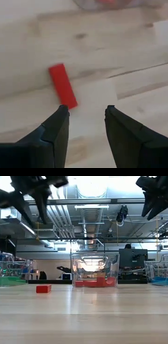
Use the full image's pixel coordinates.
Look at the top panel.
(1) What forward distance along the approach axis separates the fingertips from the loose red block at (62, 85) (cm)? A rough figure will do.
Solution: 13
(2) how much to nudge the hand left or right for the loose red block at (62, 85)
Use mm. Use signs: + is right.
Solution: -28
